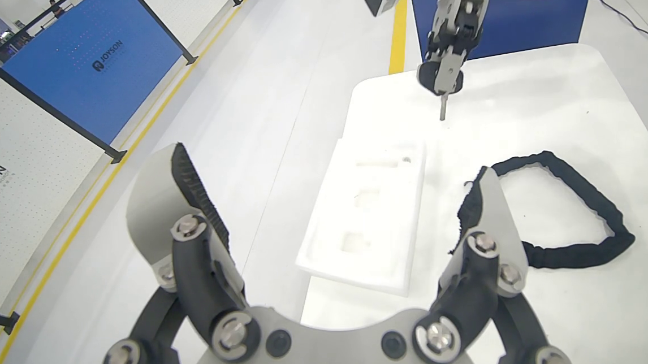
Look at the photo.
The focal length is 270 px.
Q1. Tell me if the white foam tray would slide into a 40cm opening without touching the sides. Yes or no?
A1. Yes

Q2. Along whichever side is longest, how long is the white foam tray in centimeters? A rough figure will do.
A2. 29cm

